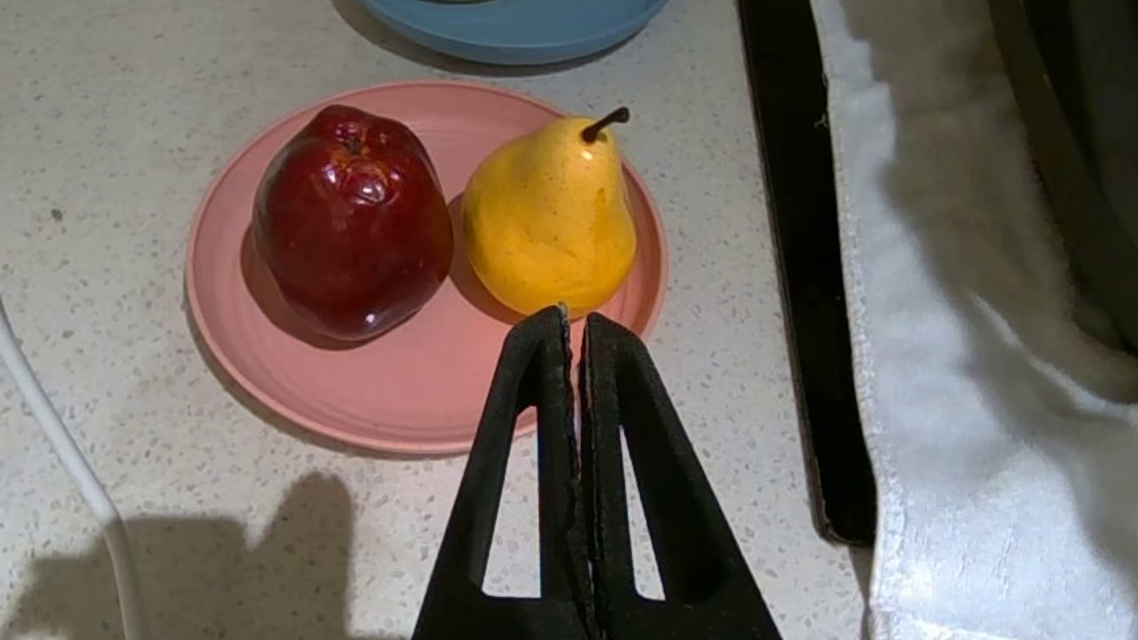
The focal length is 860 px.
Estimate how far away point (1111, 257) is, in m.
0.334
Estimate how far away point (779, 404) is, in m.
0.354
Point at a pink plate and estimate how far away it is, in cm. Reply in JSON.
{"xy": [388, 392], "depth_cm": 33.4}
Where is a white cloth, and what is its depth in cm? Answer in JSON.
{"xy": [1092, 600], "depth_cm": 30.3}
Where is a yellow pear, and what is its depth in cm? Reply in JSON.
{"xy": [546, 206], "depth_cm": 30.8}
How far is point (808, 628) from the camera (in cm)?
30.3
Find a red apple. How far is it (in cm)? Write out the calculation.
Position in the image: (353, 232)
Edges: (281, 150), (429, 298)
Size in pixels = √((429 − 281)² + (298 − 150)²) = 209 px
Physical size ≈ 7.4 cm
Distance from the camera = focal length × physical size / size in pixels = 860 × 7.4 / 209 = 30.4 cm
